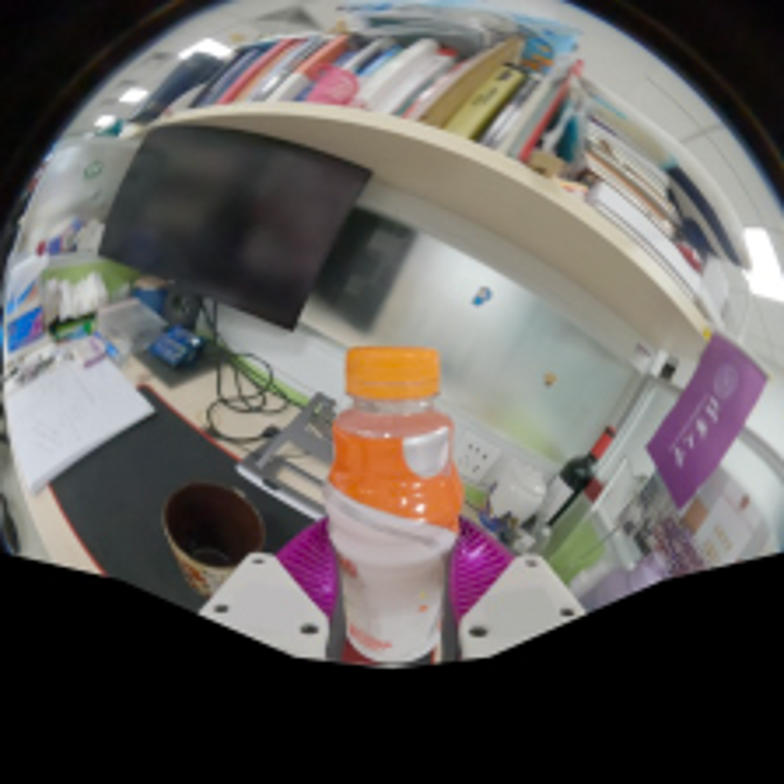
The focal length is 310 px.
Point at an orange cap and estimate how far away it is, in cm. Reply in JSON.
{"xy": [379, 372], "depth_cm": 9.5}
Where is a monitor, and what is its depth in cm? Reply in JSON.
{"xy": [246, 222], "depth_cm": 42.3}
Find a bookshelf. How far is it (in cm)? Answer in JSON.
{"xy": [467, 180], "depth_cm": 30.7}
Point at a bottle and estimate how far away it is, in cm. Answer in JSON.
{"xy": [393, 491], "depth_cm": 9.4}
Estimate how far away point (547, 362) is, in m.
0.52
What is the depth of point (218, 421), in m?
0.44
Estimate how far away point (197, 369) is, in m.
0.53
